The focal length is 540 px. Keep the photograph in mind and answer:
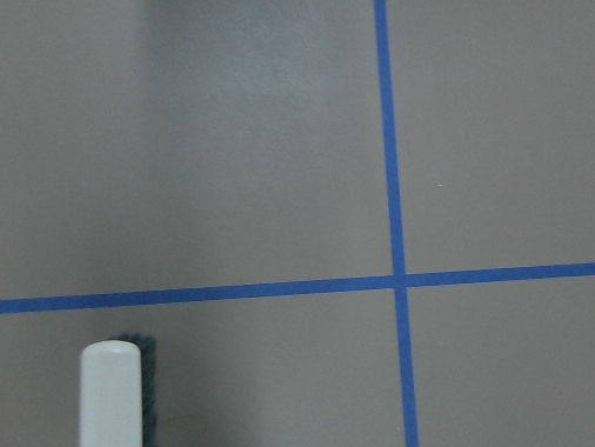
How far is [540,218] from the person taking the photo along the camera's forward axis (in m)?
0.429

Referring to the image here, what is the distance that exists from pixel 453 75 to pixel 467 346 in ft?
0.707

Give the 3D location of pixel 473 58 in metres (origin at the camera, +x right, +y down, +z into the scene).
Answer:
(0.143, -0.134, 0.444)

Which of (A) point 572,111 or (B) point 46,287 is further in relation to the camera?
(A) point 572,111

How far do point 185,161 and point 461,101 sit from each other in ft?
0.739

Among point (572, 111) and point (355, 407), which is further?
point (572, 111)

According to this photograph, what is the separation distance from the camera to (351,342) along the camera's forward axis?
410 millimetres

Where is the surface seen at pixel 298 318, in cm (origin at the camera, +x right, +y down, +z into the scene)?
(0.0, 7.2, 41.0)

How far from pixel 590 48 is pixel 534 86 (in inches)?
2.36

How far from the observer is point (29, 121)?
0.419m

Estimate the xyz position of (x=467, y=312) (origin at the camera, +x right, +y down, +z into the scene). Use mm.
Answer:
(131, 69, 417)

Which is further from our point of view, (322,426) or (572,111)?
(572,111)

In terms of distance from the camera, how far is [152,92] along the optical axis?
0.428 metres

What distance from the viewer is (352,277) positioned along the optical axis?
0.416 metres

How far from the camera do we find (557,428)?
40.9 cm

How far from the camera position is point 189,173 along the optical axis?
42.1cm

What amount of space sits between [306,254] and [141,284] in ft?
0.413

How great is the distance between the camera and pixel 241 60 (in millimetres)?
435

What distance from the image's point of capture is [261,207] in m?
0.420

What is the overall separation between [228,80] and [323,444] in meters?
0.288

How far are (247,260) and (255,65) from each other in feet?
0.509
